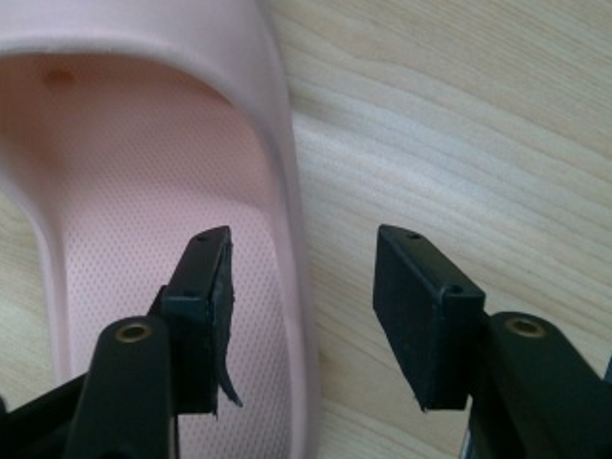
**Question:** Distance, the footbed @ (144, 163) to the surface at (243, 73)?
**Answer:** 5.8 cm

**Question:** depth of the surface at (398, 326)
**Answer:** 9.0 cm

